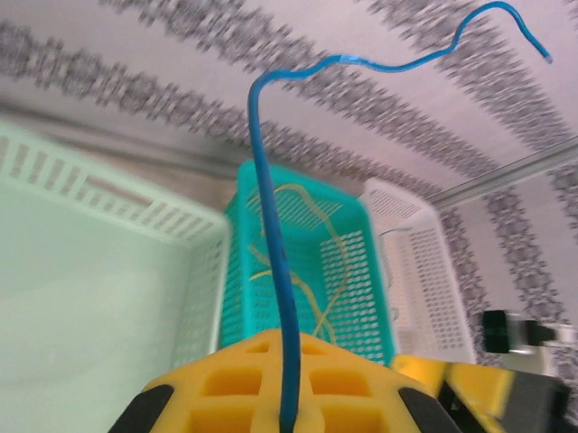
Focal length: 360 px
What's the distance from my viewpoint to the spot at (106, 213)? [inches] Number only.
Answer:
15.7
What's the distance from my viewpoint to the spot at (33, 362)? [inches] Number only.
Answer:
12.6
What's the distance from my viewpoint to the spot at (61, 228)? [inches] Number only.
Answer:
14.7
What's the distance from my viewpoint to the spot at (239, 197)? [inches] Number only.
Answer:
16.4
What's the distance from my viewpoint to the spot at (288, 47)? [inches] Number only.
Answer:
15.1
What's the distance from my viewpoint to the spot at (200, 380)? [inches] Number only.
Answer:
2.6
